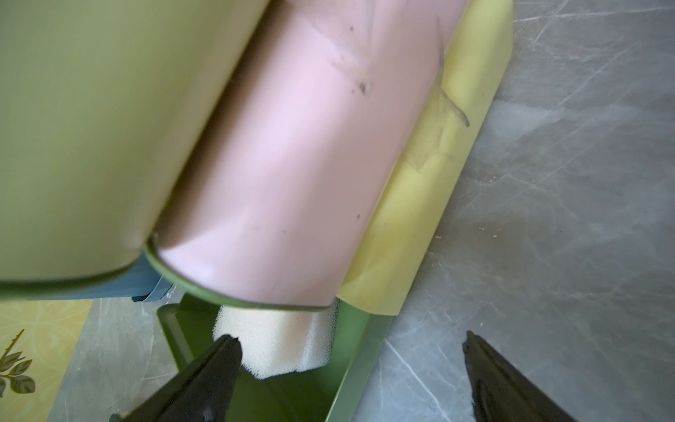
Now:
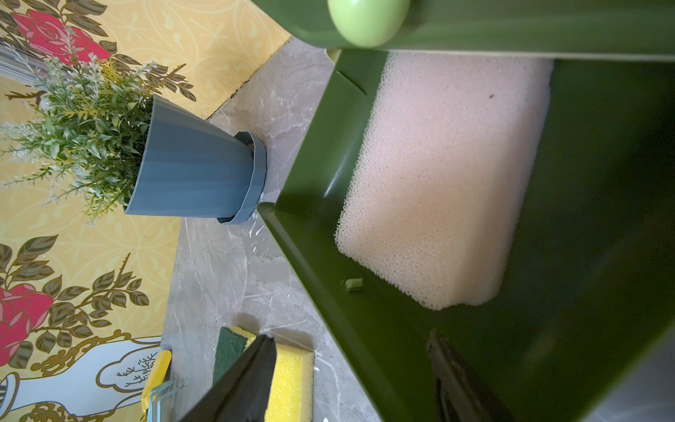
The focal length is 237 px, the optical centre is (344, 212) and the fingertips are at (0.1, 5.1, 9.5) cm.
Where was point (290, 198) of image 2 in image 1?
[190, 303]
